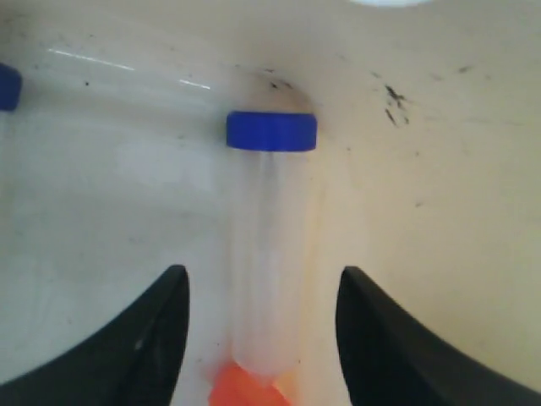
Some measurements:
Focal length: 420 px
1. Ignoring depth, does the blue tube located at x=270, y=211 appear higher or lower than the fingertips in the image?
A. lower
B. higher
B
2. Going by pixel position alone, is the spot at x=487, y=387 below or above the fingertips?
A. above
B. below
B
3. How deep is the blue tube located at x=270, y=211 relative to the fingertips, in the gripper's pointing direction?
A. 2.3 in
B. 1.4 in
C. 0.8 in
A
